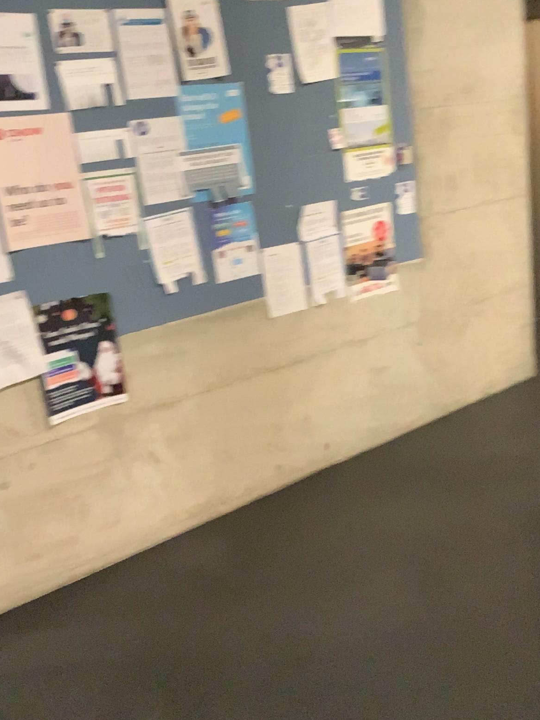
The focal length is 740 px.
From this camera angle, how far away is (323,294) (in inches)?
127

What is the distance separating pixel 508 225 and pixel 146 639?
9.03ft

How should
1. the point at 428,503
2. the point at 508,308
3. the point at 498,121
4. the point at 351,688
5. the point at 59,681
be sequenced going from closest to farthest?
the point at 351,688
the point at 59,681
the point at 428,503
the point at 498,121
the point at 508,308

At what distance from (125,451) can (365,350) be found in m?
1.23

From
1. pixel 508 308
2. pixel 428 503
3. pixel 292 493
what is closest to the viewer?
pixel 428 503

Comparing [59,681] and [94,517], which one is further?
[94,517]

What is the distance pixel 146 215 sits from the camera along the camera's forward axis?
2701 millimetres

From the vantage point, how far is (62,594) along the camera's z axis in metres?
2.67

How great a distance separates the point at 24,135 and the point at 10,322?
61 centimetres

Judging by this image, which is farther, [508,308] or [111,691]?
[508,308]

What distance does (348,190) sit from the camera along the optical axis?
3.22 metres

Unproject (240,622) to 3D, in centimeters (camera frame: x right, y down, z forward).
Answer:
(-9, 84, 239)

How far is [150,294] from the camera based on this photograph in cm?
276

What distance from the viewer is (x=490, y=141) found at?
369cm

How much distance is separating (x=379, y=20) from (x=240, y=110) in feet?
2.72

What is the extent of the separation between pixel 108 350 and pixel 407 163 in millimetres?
1649

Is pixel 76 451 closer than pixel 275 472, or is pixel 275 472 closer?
pixel 76 451

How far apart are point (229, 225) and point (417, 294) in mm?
1109

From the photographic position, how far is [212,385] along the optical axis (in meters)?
2.99

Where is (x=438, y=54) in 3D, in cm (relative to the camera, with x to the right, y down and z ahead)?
(78, -141, 339)

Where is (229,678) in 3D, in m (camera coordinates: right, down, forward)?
(-0.11, 0.91, 2.14)

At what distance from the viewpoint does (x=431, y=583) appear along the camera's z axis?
2460 millimetres

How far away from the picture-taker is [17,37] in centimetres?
234
